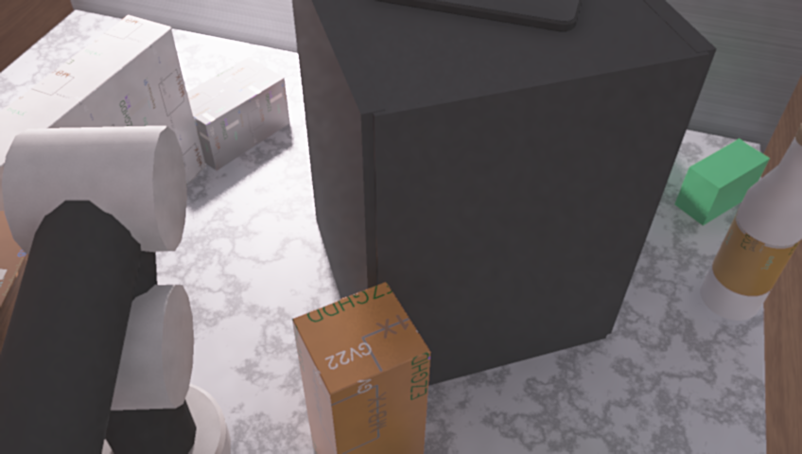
From the camera, how far is the box near (363,375), in cm?
Roughly 48.7cm.
From the camera, how far is the block near (720,181), in cm?
Roughly 81.5cm.
From the camera, how far is the surface at (690,310), in cm?
Roughly 76.7cm.
From the camera, how far is the surface at (459,372), in cm?
Roughly 70.3cm.
From the camera, how far is the surface at (237,318), in cm?
Roughly 75.6cm.
From the camera, how far is the surface at (704,321), in cm?
Roughly 75.8cm.
Is the surface at (51,351) more remote from the camera than the surface at (576,101)?
No.
